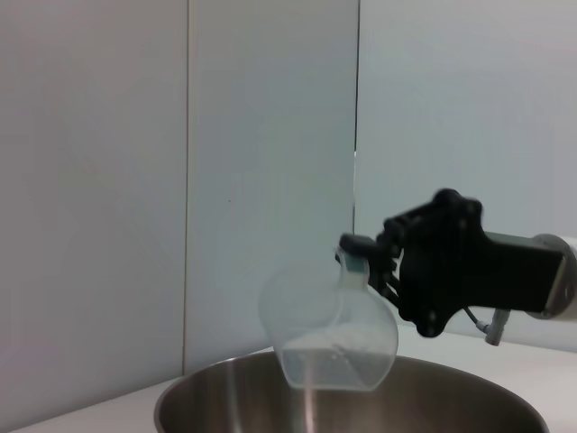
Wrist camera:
Prompt: Say the depth of the surface at (71, 149). No need to be exact.
Response: Around 52 cm.

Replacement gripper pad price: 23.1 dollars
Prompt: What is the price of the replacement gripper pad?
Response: 23.1 dollars

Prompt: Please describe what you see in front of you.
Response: A black robotic gripper reaches in from the right and holds a clear, see-through container over a wide, shiny metal vessel. The vessel sits on a white surface, with pale panels behind it.

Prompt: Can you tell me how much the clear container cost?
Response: I can't tell that from the photo.

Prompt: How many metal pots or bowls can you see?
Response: There is one.

Prompt: is the surface at (239, 263) more distant from the lens than the surface at (155, 41)
Write 1 for yes and 0 for no.
Response: 1

